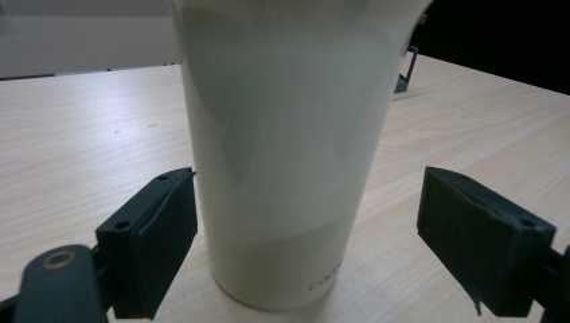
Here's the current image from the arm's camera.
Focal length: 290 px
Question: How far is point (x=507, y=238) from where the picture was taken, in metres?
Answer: 0.07

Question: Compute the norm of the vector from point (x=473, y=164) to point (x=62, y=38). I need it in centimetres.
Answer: 170

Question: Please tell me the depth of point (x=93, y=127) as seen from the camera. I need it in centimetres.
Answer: 32

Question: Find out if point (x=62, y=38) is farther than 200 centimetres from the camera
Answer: No.

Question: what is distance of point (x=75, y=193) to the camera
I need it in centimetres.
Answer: 23

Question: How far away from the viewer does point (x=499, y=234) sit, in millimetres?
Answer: 68

